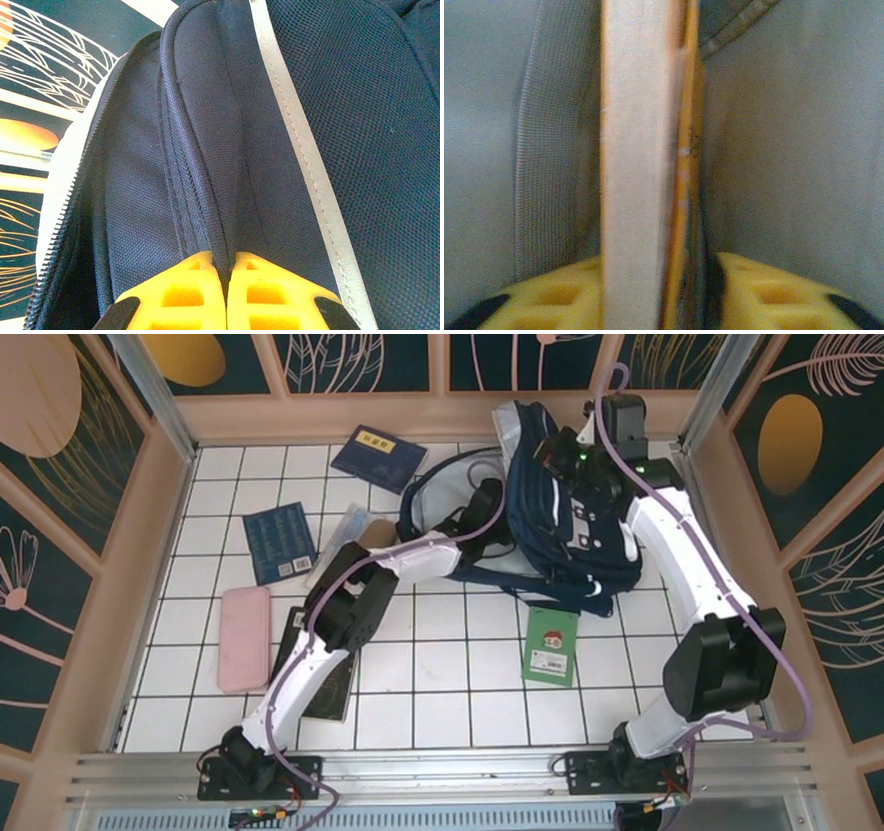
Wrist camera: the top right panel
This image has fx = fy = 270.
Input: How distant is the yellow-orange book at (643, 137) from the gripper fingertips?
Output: I estimate 5.3 centimeters.
